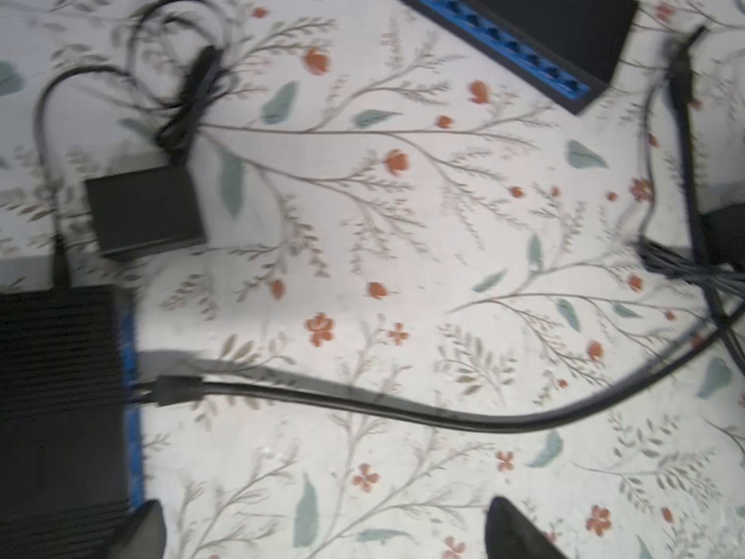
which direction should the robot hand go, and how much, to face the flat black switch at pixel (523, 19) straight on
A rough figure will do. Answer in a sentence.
To face the flat black switch at pixel (523, 19) head-on, the hand should translate 121 mm right and 123 mm up.
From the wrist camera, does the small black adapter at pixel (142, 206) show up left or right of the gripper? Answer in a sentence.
To bring the tool in line with the small black adapter at pixel (142, 206), nudge it left.
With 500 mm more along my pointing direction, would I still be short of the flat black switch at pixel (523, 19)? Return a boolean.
False
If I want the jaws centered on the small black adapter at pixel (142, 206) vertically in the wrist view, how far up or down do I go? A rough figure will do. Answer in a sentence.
Relative to where the jaws point in the wrist view, the small black adapter at pixel (142, 206) is 41 mm up.
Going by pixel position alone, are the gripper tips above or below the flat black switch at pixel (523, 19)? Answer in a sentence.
In the picture, the gripper tips are below the flat black switch at pixel (523, 19).
